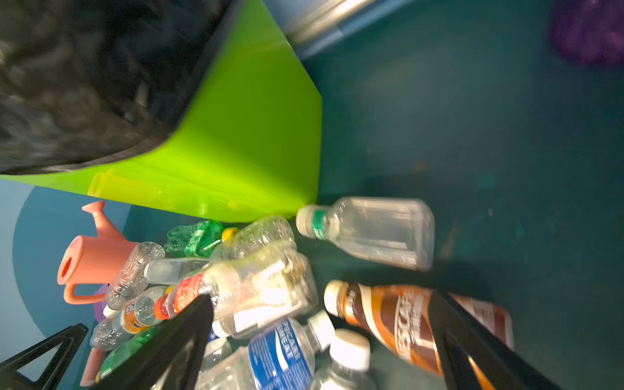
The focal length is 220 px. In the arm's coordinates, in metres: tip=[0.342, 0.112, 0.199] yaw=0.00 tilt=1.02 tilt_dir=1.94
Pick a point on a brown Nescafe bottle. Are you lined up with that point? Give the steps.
Brown Nescafe bottle: at (386, 310)
Going straight down, the gripper lands at: (387, 296)
Error right in the picture ≈ -0.002 m
Error up in the picture ≈ -0.010 m
Picture right, in the arm's axes = (cos(yaw), sin(yaw)) = (cos(0.00), sin(0.00)) = (1.000, 0.000)
Picture up, in the arm's axes = (-sin(yaw), cos(yaw)) = (0.000, 1.000)
Move = error right × picture right + error up × picture up = -0.002 × (1.000, 0.000) + (-0.010) × (0.000, 1.000) = (-0.002, -0.010) m
Target = tip + move = (0.342, 0.112) + (-0.002, -0.010) = (0.340, 0.102) m
Length of the move = √((-0.002)² + (-0.010)²) = 0.010 m
Lined up (within 0.02 m)? 0.010 < 0.02, so yes
